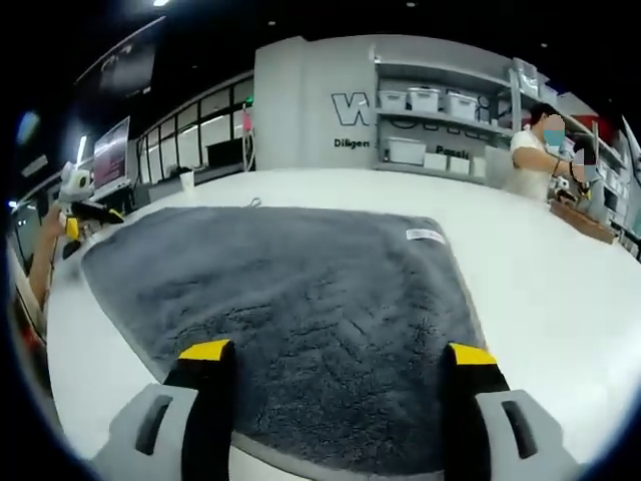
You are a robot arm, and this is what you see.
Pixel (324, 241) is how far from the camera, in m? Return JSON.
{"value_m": 0.252}
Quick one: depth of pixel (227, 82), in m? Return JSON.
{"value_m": 2.711}
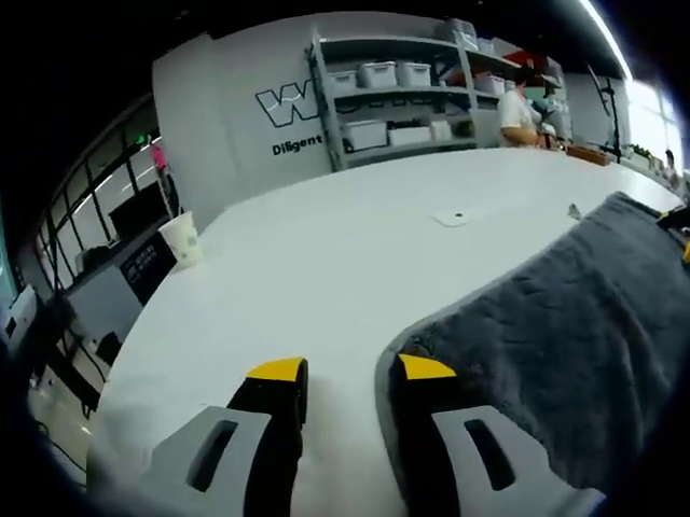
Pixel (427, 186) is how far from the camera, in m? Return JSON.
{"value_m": 0.414}
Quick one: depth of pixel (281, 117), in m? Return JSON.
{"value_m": 1.995}
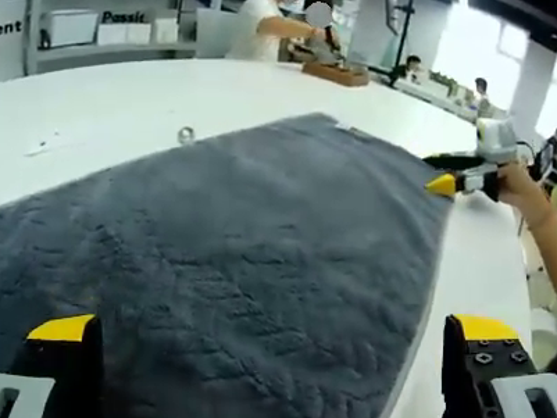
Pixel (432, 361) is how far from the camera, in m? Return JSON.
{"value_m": 0.172}
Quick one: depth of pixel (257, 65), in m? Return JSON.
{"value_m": 1.159}
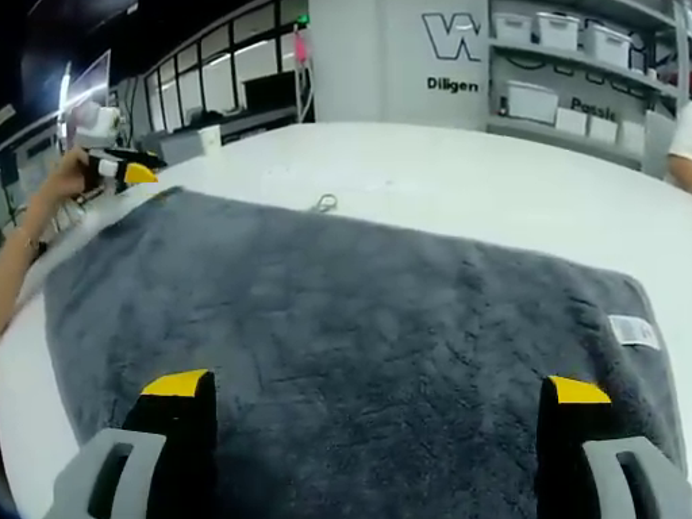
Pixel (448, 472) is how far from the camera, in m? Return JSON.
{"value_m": 0.095}
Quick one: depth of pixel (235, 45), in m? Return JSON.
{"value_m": 3.298}
